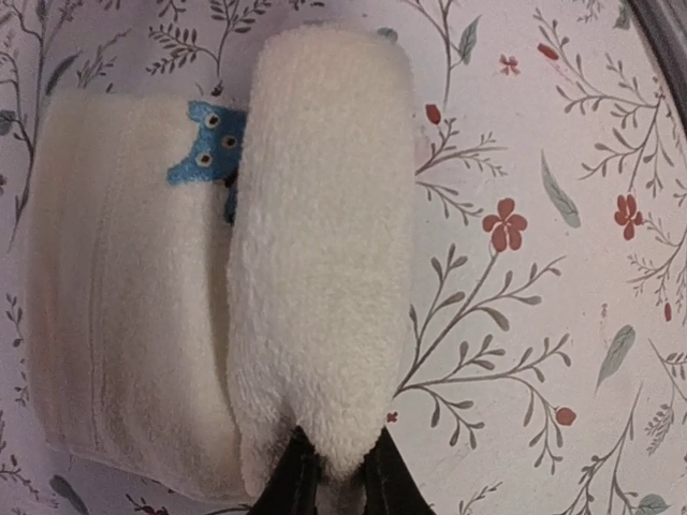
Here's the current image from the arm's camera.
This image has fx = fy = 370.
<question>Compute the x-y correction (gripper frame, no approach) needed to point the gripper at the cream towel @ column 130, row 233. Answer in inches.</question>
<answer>left 2.6, then up 1.9</answer>
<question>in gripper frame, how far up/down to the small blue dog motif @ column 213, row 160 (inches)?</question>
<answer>up 2.6</answer>
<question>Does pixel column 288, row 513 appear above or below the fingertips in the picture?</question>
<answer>below</answer>
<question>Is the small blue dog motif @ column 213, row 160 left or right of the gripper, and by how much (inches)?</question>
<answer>left 1.6</answer>
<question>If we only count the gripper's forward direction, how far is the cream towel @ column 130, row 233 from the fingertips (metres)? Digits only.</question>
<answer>0.031</answer>
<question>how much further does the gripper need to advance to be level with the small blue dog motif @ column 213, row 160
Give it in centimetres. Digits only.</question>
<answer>4.5</answer>
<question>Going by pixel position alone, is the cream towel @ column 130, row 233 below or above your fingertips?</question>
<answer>above</answer>
